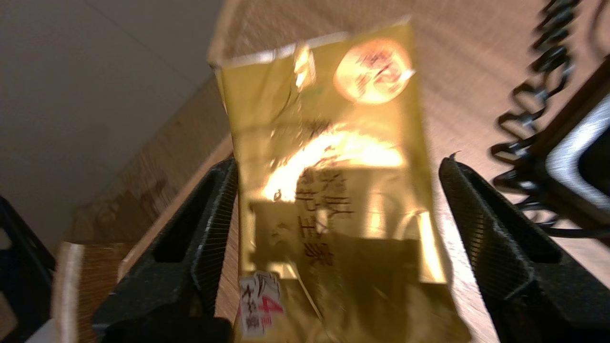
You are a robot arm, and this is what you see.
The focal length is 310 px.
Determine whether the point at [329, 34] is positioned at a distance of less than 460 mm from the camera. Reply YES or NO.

YES

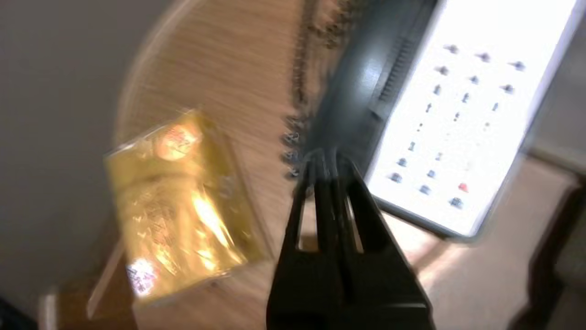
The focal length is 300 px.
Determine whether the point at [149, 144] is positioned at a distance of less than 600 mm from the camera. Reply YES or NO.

YES

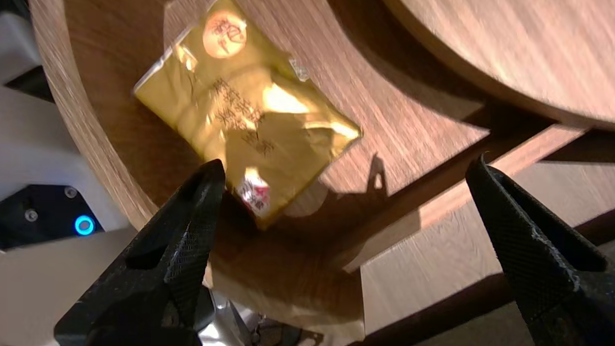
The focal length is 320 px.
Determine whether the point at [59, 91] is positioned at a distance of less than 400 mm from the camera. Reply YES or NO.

YES

